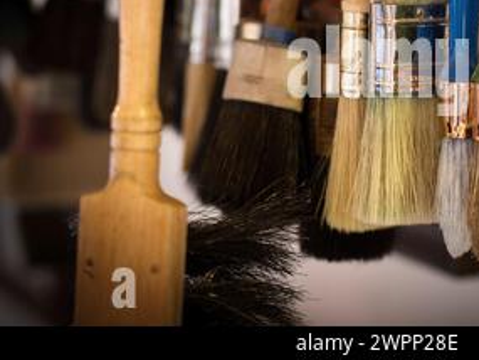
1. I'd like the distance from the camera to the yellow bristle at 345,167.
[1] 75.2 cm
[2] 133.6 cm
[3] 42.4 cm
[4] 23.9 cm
1
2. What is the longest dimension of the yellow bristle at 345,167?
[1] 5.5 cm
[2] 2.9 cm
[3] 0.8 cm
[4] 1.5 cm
1
